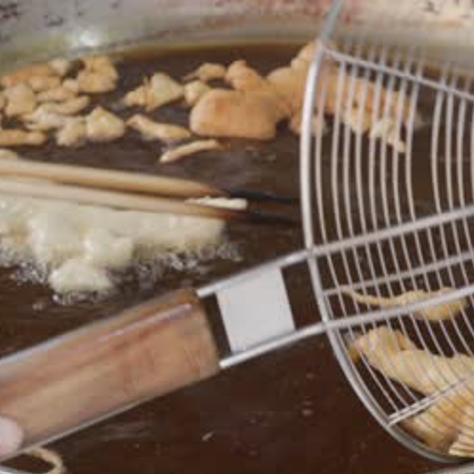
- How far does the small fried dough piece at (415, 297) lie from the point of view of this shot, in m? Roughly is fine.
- ~0.86 meters.
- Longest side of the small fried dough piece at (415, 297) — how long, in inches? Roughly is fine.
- ~3 inches.
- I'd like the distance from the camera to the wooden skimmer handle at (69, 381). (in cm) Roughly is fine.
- ~65 centimeters.
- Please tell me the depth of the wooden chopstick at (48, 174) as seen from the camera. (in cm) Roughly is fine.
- ~84 centimeters.
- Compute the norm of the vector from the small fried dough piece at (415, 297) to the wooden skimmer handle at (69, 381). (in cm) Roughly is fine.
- ~27 centimeters.
